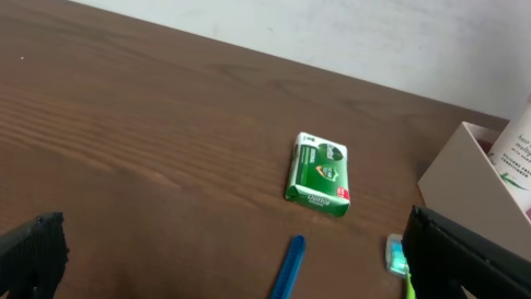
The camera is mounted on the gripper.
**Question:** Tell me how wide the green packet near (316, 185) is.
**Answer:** Around 5.6 centimeters

